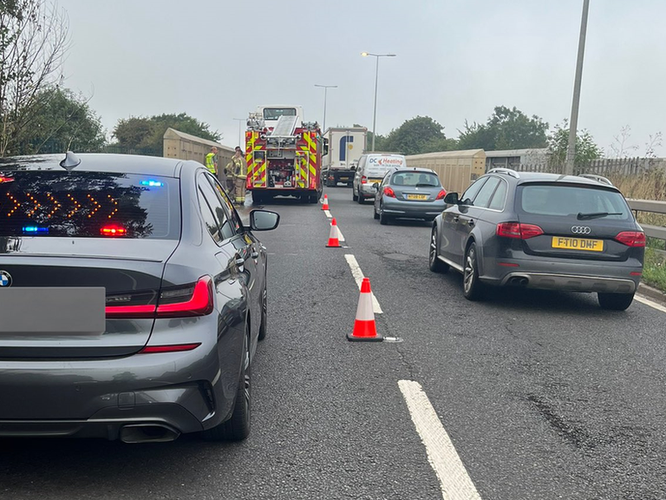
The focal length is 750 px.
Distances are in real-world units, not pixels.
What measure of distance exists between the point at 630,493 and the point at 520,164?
90.8 ft

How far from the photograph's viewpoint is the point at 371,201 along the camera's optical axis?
1197 inches

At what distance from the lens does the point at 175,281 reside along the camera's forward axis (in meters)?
3.33

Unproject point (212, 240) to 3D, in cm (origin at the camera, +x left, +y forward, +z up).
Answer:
(64, 398, 5)

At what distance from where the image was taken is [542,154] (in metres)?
27.6

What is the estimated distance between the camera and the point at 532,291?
9696 millimetres

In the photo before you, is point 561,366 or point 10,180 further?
point 561,366

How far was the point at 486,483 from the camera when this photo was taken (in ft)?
12.2

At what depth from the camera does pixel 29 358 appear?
3143 mm

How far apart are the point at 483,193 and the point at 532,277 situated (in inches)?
71.5

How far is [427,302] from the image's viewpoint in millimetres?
8644

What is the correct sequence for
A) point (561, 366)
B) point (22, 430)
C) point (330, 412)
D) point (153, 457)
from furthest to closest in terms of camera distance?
1. point (561, 366)
2. point (330, 412)
3. point (153, 457)
4. point (22, 430)

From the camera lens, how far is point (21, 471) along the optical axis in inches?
144

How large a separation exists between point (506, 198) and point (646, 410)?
378 cm

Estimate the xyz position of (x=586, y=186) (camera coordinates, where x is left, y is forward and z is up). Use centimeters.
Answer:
(-281, 839, 71)

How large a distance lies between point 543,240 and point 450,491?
15.9 ft

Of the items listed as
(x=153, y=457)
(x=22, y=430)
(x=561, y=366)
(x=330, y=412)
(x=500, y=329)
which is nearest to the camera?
(x=22, y=430)

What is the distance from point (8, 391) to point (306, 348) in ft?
11.3

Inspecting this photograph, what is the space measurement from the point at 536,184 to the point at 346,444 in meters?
5.08

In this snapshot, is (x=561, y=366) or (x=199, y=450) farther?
(x=561, y=366)

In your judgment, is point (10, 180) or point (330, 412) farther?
point (330, 412)

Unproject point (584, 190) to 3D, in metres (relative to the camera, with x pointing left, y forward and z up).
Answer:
(-2.78, 8.36, 0.66)

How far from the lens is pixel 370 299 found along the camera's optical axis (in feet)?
21.9
